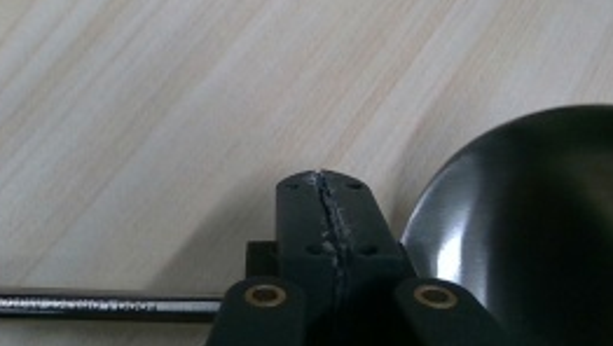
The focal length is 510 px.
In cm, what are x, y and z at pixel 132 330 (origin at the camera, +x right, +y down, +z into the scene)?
(-3.7, 3.4, 10.5)

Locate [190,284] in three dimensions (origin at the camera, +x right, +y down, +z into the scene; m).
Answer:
(-0.026, 0.024, 0.110)

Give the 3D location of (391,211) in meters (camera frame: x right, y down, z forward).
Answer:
(0.018, 0.008, 0.109)

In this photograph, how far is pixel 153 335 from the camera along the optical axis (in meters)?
0.10

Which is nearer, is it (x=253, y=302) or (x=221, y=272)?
(x=253, y=302)

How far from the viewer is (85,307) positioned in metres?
0.10

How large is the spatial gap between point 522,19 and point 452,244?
0.264 ft

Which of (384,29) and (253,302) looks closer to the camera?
(253,302)

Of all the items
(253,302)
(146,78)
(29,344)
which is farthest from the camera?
(146,78)

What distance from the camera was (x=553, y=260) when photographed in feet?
0.35

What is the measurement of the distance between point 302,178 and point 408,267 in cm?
3.7

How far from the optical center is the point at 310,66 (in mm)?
131

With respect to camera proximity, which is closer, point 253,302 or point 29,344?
point 253,302

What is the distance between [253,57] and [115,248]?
5.8 centimetres

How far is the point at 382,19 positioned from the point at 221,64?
0.151 ft

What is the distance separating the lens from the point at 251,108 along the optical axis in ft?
0.41

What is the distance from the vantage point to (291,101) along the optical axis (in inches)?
5.01

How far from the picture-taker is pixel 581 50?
0.15 metres

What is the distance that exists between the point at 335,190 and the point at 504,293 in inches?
1.62

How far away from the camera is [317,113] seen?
0.13 m

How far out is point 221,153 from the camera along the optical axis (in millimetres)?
120

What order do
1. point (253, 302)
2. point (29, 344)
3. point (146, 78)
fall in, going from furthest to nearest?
point (146, 78) > point (29, 344) > point (253, 302)

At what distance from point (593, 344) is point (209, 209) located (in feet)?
0.28
